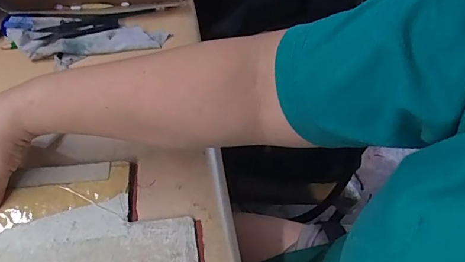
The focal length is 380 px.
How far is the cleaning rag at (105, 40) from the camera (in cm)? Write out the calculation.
Edge pixels: (4, 35), (171, 36)
Physical size ≈ 20.1 cm
Size in pixels = √((171 − 4)² + (36 − 35)²) = 167 px
Depth = focal length × physical size / size in pixels = 380 × 20.1 / 167 = 45.7 cm
